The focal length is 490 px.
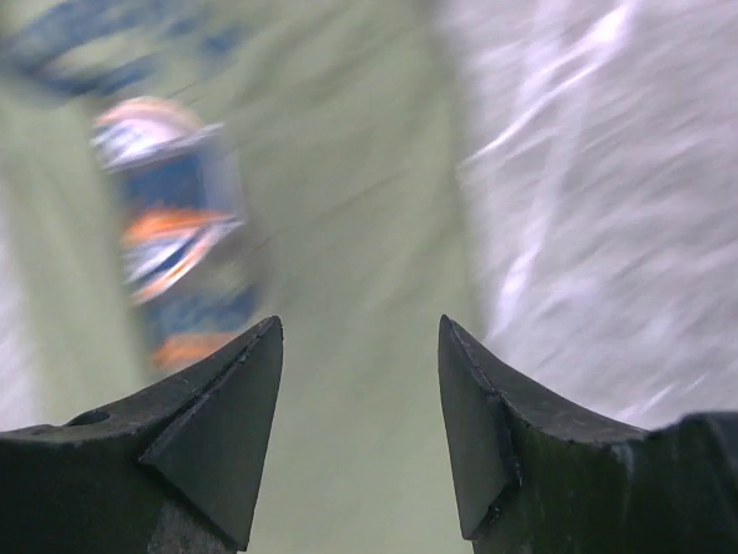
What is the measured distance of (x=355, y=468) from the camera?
297mm

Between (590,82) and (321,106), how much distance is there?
0.138 metres

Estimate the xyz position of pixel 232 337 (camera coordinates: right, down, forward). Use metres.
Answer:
(-0.088, 0.039, 0.316)

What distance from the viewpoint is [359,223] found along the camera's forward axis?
273mm

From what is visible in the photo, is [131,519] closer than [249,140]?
Yes

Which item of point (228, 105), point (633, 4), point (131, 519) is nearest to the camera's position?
point (131, 519)

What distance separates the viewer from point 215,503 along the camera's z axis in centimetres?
9.0

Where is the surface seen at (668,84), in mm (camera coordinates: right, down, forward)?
(132, -85, 211)

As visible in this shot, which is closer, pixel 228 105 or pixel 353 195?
pixel 353 195

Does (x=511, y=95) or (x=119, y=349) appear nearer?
(x=511, y=95)

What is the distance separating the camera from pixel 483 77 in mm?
238

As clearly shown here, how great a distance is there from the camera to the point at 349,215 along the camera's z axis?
10.80 inches

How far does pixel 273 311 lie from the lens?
30.2 centimetres

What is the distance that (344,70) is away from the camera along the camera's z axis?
263mm

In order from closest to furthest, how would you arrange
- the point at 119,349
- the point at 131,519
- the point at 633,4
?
the point at 131,519 < the point at 633,4 < the point at 119,349

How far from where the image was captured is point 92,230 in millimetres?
347

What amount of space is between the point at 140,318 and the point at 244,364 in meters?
0.269

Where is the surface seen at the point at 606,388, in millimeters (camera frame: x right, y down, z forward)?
(117, 55, 238)

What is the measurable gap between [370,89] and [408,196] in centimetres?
6.1

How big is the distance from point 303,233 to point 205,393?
203mm

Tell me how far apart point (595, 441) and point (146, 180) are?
33.5 centimetres

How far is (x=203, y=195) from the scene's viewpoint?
12.11 inches

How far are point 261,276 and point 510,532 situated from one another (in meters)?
0.250
